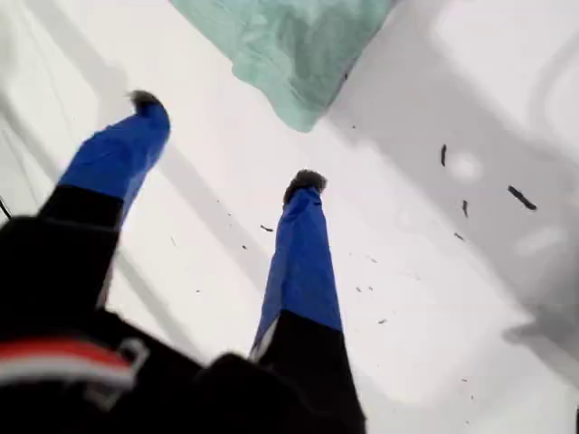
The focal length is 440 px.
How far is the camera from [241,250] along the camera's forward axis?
329 mm

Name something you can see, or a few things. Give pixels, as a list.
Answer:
- tshirt (289, 46)

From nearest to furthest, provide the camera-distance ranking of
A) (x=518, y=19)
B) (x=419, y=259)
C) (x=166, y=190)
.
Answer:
1. (x=518, y=19)
2. (x=419, y=259)
3. (x=166, y=190)

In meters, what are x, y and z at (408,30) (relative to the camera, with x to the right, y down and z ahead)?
(0.055, -0.085, 0.203)

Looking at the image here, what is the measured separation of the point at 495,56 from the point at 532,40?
0.014 m

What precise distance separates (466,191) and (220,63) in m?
0.158

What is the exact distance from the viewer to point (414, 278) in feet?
0.841

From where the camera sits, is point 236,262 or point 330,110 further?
point 236,262

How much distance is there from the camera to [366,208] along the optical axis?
0.829 feet

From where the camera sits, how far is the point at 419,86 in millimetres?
210

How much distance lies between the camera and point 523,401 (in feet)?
0.832

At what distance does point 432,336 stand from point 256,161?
0.499 ft

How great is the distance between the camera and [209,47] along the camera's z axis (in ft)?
0.873

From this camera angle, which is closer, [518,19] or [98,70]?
[518,19]

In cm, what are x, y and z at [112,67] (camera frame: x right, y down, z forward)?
(-12.8, -11.1, 32.9)

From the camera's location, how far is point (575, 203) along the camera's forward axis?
19.8 centimetres

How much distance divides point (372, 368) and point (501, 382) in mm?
81

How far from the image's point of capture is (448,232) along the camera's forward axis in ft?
0.769
